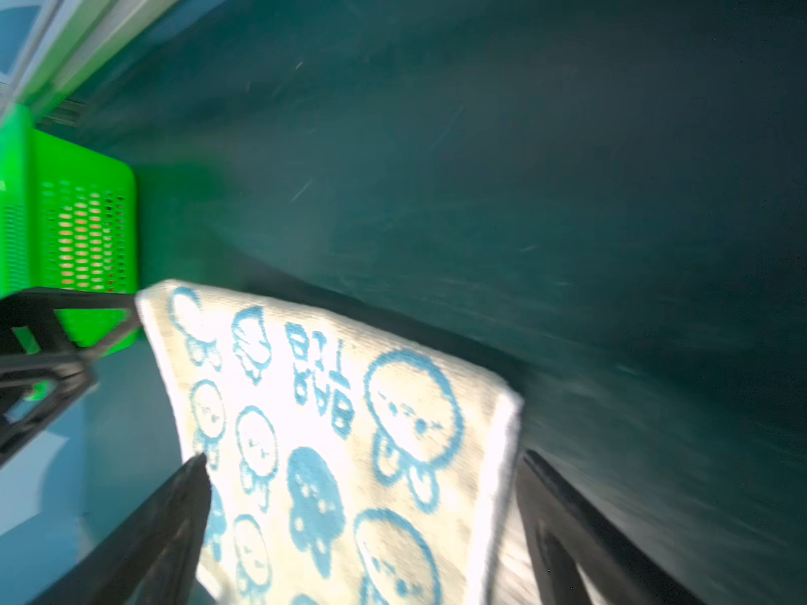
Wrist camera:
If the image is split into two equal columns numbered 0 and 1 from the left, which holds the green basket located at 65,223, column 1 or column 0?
Column 0.
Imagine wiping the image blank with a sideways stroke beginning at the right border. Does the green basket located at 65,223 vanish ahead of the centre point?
No.
